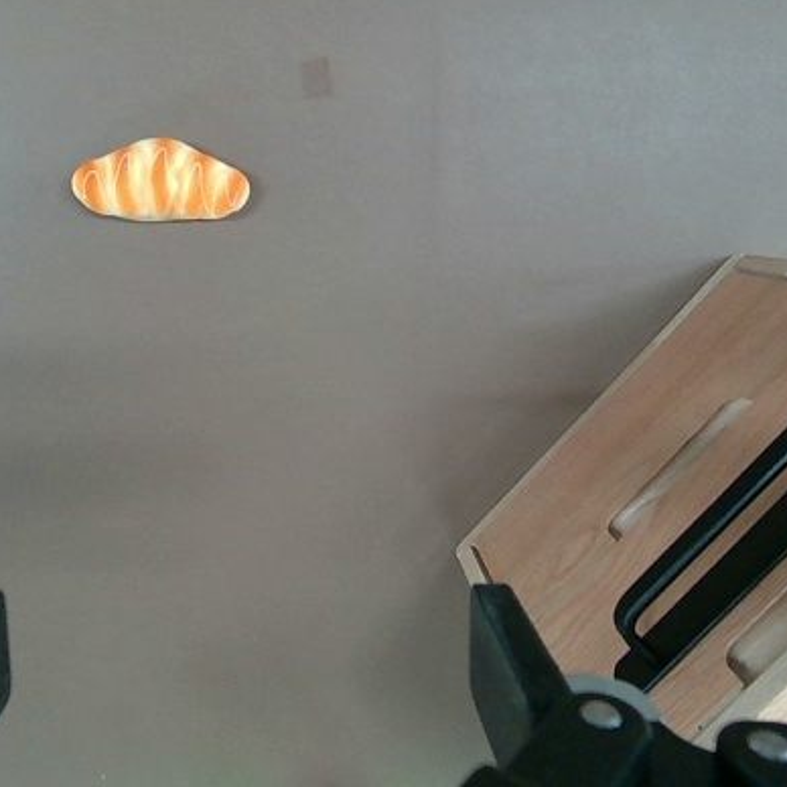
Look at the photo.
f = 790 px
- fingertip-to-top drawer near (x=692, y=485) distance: 39.8 centimeters
